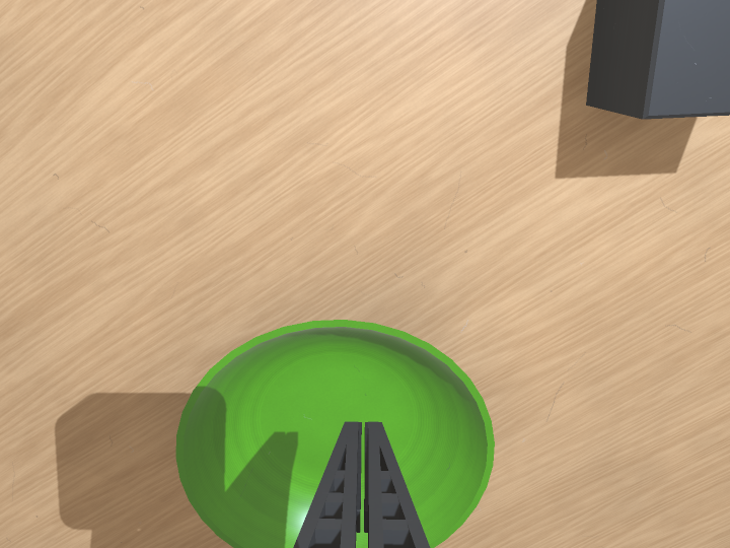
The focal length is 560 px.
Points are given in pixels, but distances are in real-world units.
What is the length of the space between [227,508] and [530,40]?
0.230 metres

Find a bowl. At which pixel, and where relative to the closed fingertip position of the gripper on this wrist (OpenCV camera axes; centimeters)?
[298, 414], offset (-3.0, 2.4, 11.5)

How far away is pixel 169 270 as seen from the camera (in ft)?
0.766

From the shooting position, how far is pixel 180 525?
0.285 m

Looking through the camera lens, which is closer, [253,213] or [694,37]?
[694,37]

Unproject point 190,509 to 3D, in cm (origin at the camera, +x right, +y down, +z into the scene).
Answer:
(-8.7, 11.8, 28.1)

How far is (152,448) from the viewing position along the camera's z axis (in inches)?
10.50

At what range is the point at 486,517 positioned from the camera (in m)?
0.290

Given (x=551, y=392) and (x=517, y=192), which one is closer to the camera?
(x=517, y=192)

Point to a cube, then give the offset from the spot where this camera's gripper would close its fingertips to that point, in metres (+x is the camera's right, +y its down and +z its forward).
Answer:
(661, 58), offset (0.087, -0.103, 0.023)

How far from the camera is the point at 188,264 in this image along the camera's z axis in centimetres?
23.3

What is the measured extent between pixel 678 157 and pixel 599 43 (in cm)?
5.9

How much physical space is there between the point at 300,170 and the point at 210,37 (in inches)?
2.23

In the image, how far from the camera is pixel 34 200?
0.221 metres

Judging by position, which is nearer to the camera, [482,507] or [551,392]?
[551,392]

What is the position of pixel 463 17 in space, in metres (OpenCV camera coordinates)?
(0.035, -0.091, 0.201)

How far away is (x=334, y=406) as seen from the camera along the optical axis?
0.841ft

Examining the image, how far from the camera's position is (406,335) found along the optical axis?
0.213m

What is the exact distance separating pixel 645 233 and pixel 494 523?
0.164 m
